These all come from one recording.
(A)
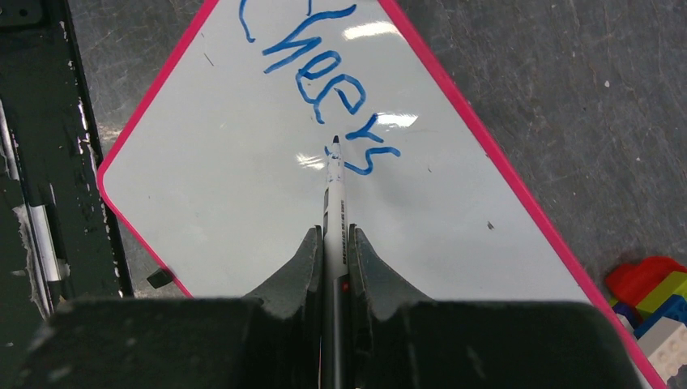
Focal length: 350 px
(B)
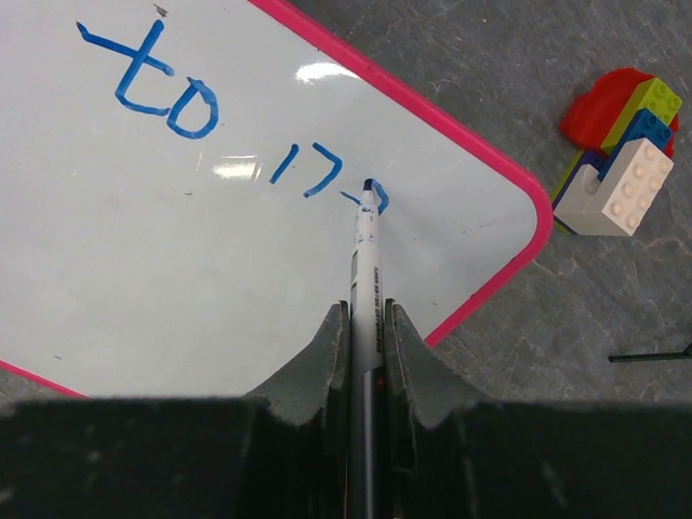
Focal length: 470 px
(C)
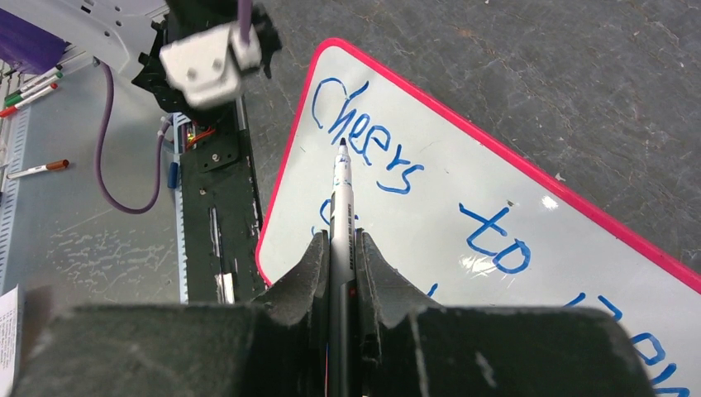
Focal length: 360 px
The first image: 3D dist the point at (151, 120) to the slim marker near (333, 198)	0.163 m.
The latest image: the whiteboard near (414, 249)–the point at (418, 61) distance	0.318 m.
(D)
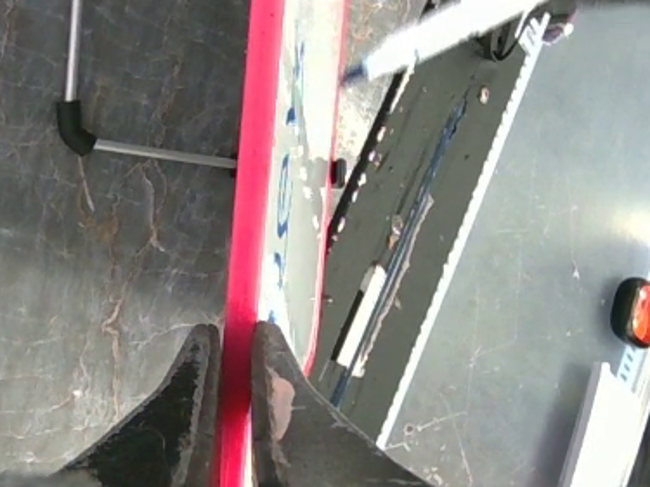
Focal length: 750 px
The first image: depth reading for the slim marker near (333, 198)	0.150 m.
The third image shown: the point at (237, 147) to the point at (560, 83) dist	0.427 m.
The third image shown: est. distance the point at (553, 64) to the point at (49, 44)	0.932 m.
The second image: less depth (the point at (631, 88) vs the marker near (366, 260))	The marker near (366, 260).
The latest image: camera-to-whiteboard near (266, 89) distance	0.140 m.
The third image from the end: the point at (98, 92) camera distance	0.177 m.
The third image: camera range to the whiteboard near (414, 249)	0.261 m.
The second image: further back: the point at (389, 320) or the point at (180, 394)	The point at (180, 394).
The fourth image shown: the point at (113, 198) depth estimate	0.345 m.
